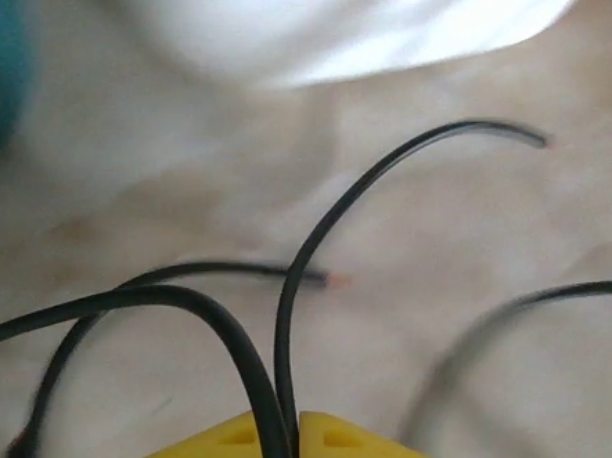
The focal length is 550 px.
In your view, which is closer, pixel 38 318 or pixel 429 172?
pixel 38 318

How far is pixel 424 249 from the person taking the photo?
0.137 metres

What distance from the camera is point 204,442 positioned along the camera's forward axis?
0.078m

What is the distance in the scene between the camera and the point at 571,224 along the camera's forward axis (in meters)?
0.149

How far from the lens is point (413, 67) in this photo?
16.5cm

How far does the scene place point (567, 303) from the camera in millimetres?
137

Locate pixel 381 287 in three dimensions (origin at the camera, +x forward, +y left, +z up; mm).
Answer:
(130, -18, -14)

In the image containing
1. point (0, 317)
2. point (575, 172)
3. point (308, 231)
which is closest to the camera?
point (0, 317)

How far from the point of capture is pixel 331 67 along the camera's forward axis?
0.143 metres

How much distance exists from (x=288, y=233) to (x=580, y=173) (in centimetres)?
8.8

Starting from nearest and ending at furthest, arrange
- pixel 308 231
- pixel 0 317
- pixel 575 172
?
pixel 0 317
pixel 308 231
pixel 575 172

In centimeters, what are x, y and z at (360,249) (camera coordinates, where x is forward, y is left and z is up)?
(13.3, -1.3, -0.5)

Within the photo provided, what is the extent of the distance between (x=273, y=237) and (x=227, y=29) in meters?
0.048

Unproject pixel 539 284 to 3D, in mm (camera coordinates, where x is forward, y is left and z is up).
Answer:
(138, -58, -14)

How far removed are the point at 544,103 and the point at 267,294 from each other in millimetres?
107

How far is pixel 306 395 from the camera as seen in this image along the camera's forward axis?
0.115 metres

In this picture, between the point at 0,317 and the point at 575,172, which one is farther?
the point at 575,172

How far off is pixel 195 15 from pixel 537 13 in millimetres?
96

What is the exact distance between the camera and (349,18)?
123 millimetres

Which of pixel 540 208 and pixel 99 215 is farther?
pixel 540 208

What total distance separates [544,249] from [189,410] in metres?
0.098

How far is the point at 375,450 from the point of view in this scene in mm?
77
